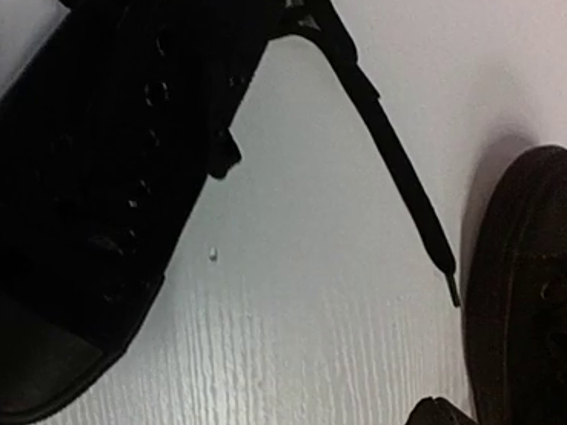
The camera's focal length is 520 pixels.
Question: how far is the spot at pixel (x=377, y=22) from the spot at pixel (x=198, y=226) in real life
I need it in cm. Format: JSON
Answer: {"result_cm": 13.6}

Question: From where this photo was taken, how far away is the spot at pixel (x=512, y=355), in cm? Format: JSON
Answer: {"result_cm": 24.2}

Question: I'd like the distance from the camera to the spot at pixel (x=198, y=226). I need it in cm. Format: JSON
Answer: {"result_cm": 21.7}

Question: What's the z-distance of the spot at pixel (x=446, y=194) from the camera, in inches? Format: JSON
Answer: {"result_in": 10.3}

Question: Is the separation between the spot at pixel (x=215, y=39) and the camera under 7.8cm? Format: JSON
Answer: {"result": false}

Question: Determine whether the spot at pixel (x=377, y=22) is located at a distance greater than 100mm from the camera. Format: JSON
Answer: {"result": true}

